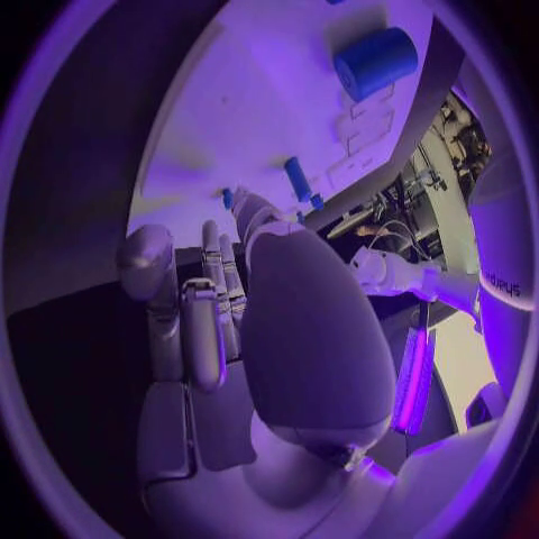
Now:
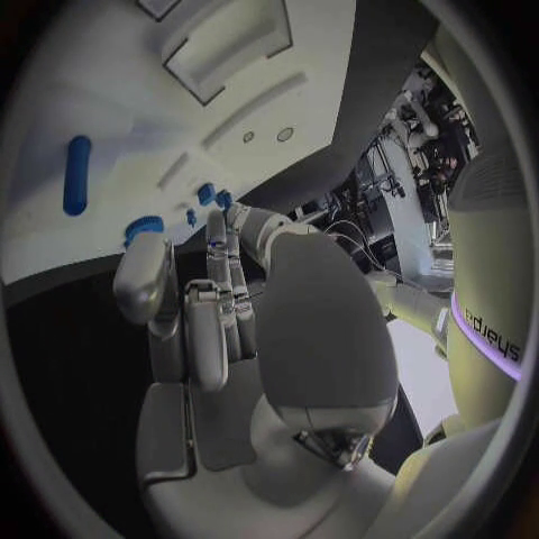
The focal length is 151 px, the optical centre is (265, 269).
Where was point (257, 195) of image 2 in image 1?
[333, 200]
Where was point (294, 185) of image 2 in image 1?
[357, 191]
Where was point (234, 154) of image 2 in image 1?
[338, 175]
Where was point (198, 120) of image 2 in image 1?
[332, 157]
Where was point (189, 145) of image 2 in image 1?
[321, 169]
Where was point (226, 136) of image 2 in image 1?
[340, 166]
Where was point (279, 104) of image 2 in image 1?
[369, 148]
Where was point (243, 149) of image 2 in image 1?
[343, 172]
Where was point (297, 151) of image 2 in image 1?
[367, 169]
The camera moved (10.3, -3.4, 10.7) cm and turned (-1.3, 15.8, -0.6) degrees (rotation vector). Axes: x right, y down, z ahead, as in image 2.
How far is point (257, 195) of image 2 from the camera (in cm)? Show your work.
Same point in image 1: (333, 200)
Lens distortion: too large to triangulate
Depth by eye ≈ 33.5 cm
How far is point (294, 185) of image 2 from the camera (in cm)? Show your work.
Same point in image 1: (357, 191)
Lens distortion: too large to triangulate
Depth by eye ≈ 37.8 cm
